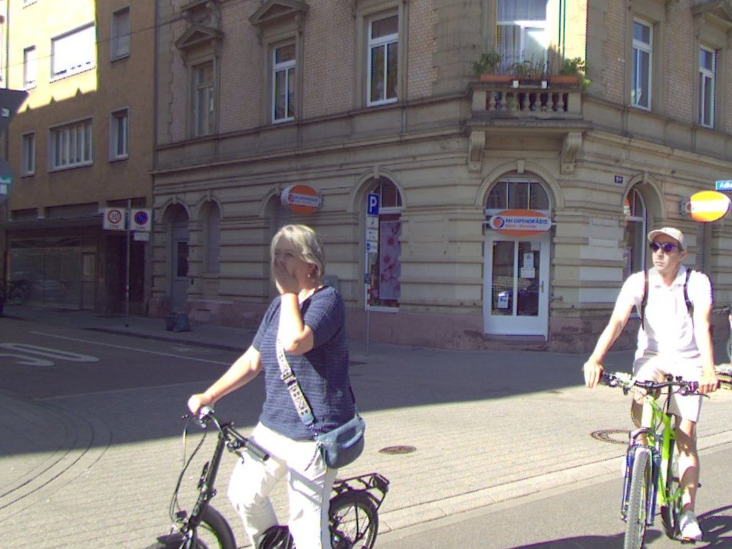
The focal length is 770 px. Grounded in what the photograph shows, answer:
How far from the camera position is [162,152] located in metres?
24.0

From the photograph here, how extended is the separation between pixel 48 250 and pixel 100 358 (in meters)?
16.2

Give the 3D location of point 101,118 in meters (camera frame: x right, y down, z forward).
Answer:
(-8.94, -5.10, 26.42)

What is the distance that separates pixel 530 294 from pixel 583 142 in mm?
6253

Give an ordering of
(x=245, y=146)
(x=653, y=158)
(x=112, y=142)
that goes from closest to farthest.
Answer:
1. (x=653, y=158)
2. (x=245, y=146)
3. (x=112, y=142)

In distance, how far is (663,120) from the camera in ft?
58.3

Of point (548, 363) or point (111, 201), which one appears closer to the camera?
point (548, 363)

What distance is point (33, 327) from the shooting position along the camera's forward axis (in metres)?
21.3

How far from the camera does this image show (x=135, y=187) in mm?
24944

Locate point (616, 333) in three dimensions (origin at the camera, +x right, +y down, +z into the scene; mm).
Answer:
(1410, 320, 4277)

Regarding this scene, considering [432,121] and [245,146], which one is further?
[245,146]

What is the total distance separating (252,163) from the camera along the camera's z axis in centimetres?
2084

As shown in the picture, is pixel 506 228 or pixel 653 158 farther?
pixel 653 158

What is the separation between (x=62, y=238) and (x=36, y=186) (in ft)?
12.3

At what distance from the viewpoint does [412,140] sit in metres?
17.0

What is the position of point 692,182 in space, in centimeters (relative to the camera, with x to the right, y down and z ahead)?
(801, -216, 1858)

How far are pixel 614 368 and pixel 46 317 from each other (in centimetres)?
2356

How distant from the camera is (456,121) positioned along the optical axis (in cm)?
1627

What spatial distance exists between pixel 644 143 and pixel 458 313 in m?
5.68

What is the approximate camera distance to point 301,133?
1958cm

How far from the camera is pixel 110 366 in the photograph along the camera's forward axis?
13.3 meters

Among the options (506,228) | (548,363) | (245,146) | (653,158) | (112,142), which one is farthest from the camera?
(112,142)

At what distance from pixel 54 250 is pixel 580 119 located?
2086cm
